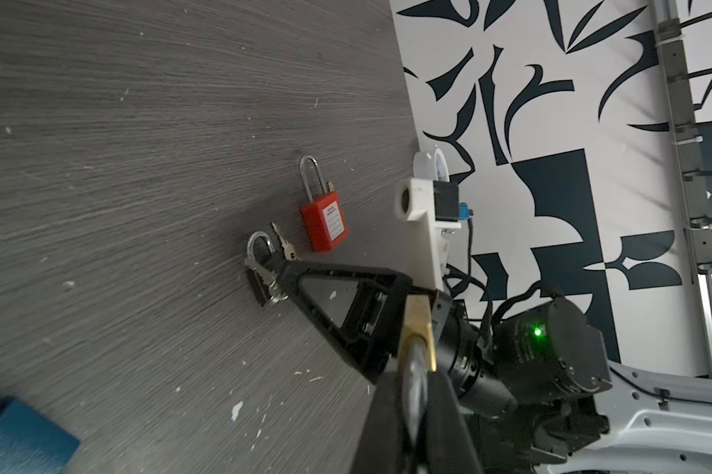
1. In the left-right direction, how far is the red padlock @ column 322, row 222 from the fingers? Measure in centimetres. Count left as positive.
7.8
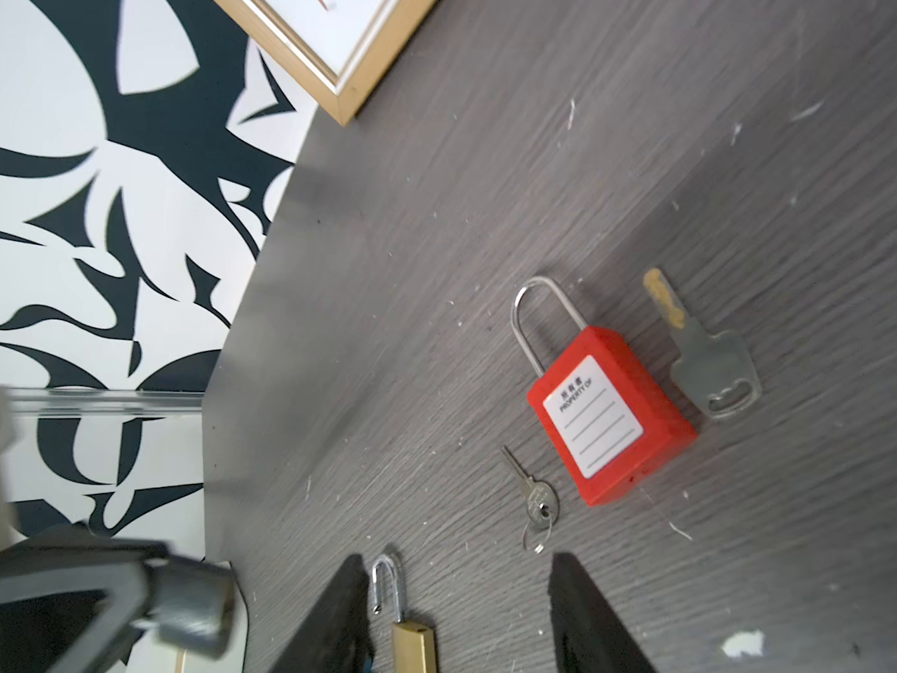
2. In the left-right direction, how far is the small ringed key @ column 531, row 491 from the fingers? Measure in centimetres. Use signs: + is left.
-3.3
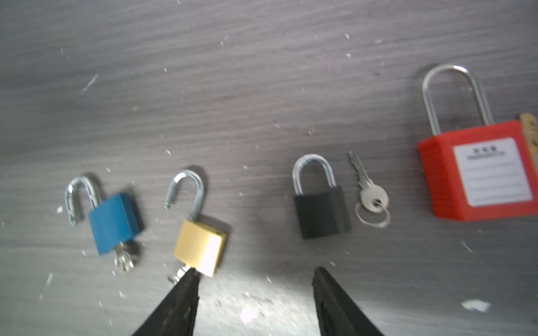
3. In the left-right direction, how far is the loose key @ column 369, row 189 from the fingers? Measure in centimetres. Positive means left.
-7.7
